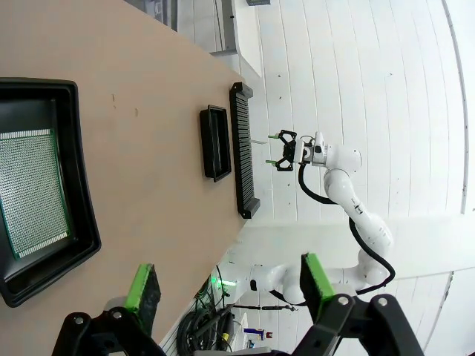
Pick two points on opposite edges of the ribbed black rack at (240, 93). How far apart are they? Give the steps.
Physical size ≈ 47.5 cm
Edges: (240, 82), (249, 218)
Size in pixels = √((249 − 240)² + (218 − 82)²) = 136 px
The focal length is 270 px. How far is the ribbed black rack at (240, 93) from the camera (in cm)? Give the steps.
Distance from the camera = focal length × physical size / size in pixels = 270 × 47.5 / 136 = 94.3 cm
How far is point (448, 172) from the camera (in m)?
1.733
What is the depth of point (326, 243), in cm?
206.5
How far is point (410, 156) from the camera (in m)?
1.798
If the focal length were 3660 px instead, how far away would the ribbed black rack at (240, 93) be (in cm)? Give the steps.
Distance from the camera = focal length × physical size / size in pixels = 3660 × 47.5 / 136 = 1278.3 cm
